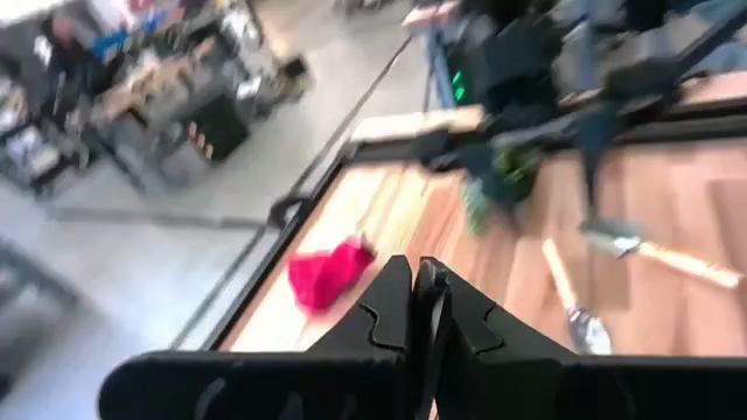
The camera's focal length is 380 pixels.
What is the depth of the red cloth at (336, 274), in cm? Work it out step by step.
Physical size: about 12.0 cm
Edges: (293, 288), (367, 265)
Size in the image = sqrt((367 - 293)^2 + (288 - 265)^2) = 77 px
Depth = focal length * physical size / size in the image = 380 * 12.0 / 77 = 59.2 cm
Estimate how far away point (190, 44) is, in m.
4.179
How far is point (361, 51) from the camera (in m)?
5.169
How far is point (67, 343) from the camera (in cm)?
250.3
